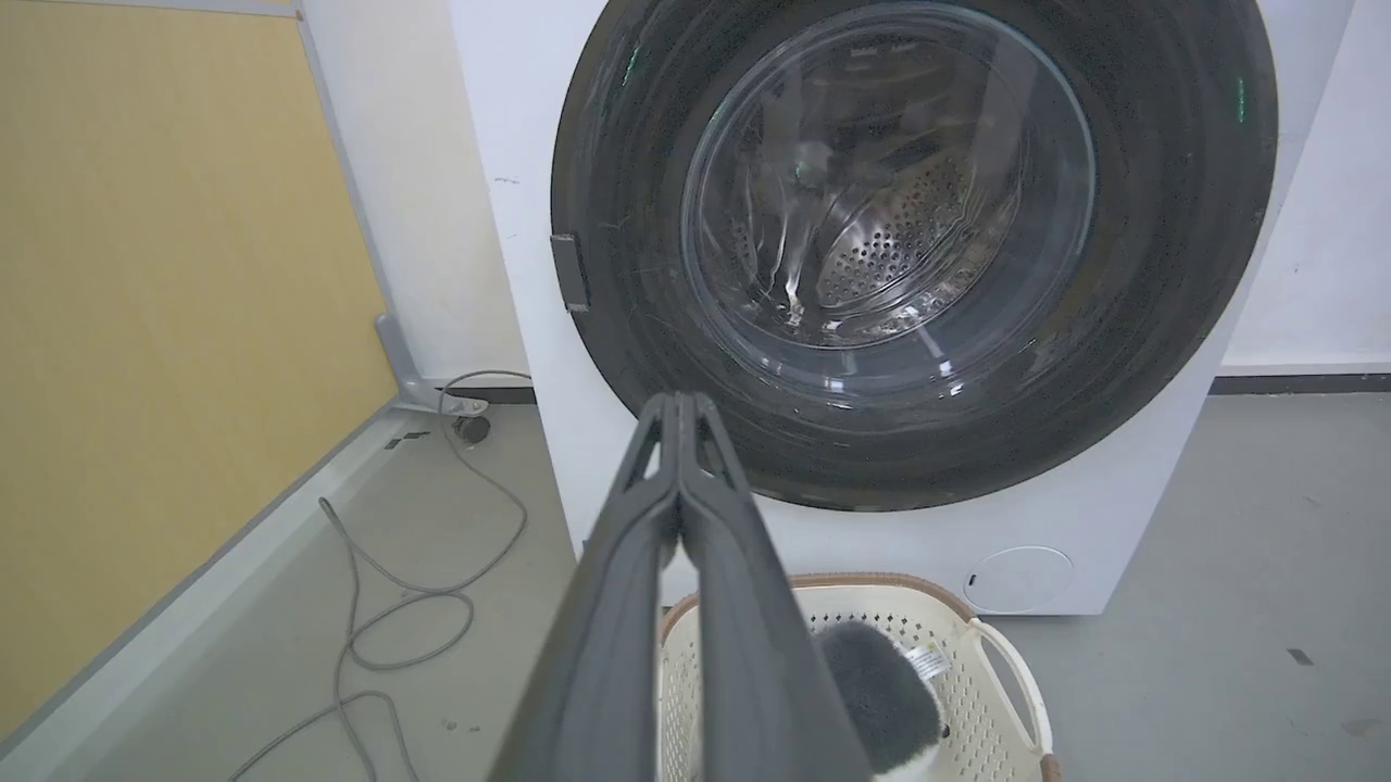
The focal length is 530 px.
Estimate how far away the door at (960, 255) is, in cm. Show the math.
True size ~ 49.1 cm
Edge pixels: (555, 255), (1249, 255)
Size in the image = 1249 - 555 = 694 px
Depth = focal length * true size / size in the image = 530 * 49.1 / 694 = 37.5 cm
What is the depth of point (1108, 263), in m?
0.38
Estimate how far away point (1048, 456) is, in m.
0.44
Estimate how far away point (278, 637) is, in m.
0.71
